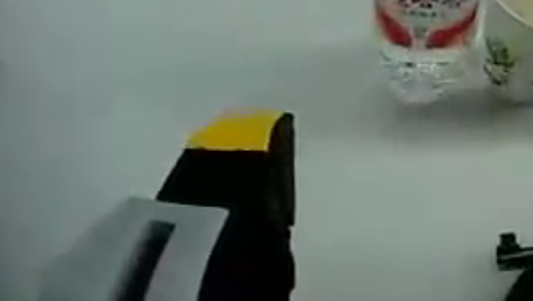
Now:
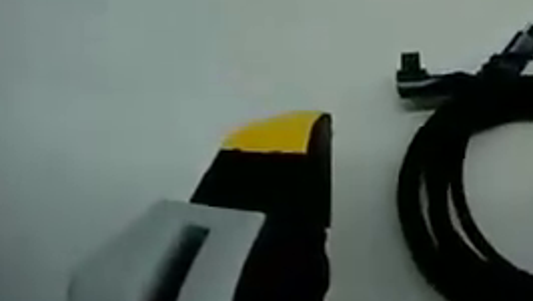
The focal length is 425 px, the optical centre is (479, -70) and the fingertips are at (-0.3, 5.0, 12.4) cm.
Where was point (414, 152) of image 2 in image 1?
[510, 300]
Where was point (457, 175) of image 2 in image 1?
out of view
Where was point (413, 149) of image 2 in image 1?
[510, 298]
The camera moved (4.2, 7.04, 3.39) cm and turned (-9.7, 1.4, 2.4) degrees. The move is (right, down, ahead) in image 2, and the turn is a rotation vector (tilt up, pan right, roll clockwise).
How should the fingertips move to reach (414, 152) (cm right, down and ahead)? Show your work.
In image 1: (510, 300)
Lens distortion: too large to triangulate
Estimated depth ≈ 13.2 cm
Right of the camera ≈ -2.3 cm
Down from the camera ≈ 7.7 cm
Offset = (right, down, depth) - fingertips = (-2.3, 7.7, 13.2) - (-0.3, 5.0, 12.4) = (-2.0, 2.7, 0.8) cm
Would closing now pinch that exact spot? no
